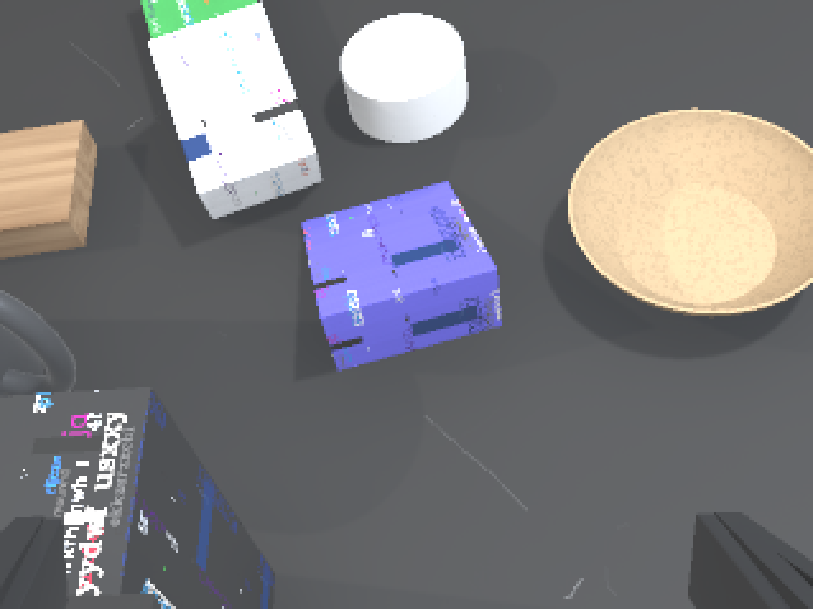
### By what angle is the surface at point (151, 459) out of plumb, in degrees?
2

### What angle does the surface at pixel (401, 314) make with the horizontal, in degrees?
90

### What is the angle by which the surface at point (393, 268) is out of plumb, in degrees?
64

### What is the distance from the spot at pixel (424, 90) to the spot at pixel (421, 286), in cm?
10.7

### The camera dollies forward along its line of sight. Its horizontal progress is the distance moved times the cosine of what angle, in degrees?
56

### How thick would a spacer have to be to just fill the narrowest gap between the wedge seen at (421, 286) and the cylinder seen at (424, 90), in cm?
2.6

